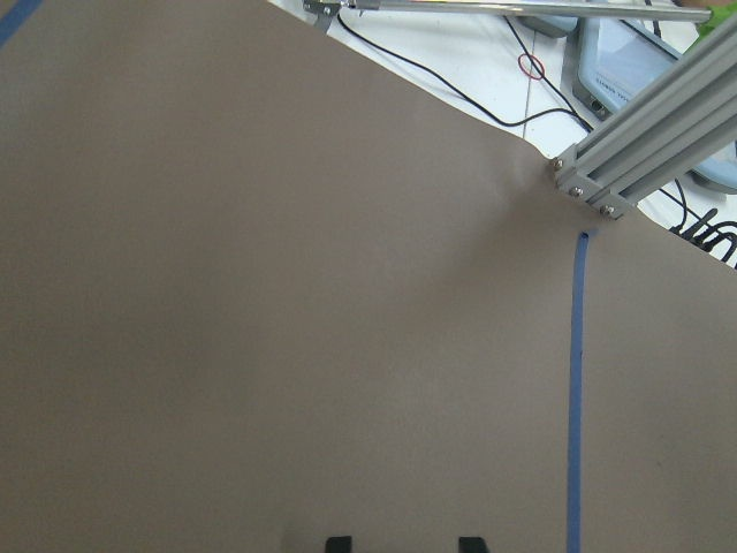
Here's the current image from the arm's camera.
Operator: Find which of the spot at pixel (485, 384) and the aluminium frame post @ (645, 151) lies farther from the camera. Answer in a sentence.
Robot: The aluminium frame post @ (645, 151) is more distant.
Operator: What is the direct line distance between the spot at pixel (480, 436) and the aluminium frame post @ (645, 151)? Tell me briefly.
Robot: Estimated: 9.3in.
Operator: What is the depth value of the spot at pixel (253, 417)? Tell me briefly.
Robot: Roughly 10.4in from the viewpoint.
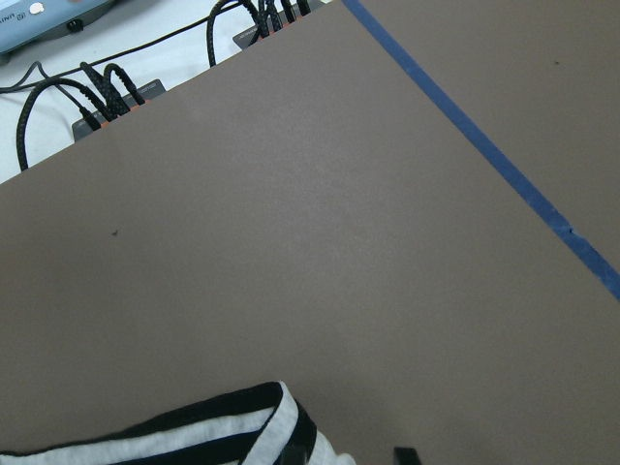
Operator: Find which of the striped sleeve @ (223, 421) and the spot at pixel (545, 154) lies farther from the camera. Answer in a sentence.
Robot: The spot at pixel (545, 154) is more distant.
Operator: What is the direct line distance between the striped sleeve @ (223, 421) and the spot at pixel (81, 302)? Tell me briefly.
Robot: Estimated: 4.3in.
Operator: What is the depth value of the spot at pixel (269, 201)? Tell me briefly.
Robot: Roughly 10.6in from the viewpoint.
